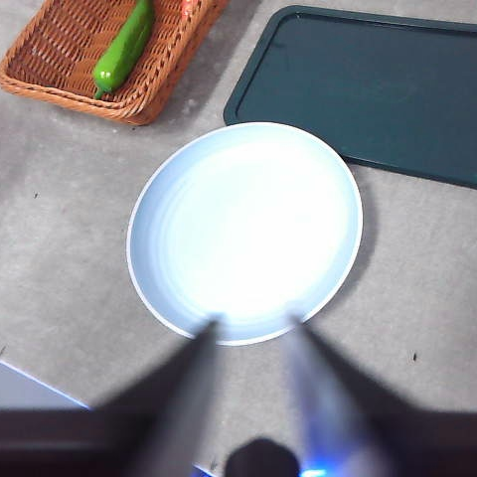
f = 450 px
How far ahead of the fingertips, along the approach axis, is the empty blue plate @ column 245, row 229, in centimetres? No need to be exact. 26 centimetres.
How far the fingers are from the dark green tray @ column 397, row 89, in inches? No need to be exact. 14 inches.
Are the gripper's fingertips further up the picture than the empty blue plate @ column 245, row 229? No.
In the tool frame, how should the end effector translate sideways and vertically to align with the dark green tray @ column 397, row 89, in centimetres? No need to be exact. You'd move 13 centimetres right and 5 centimetres up.
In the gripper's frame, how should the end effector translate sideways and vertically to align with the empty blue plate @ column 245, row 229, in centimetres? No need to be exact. Left: 1 centimetre, down: 6 centimetres.
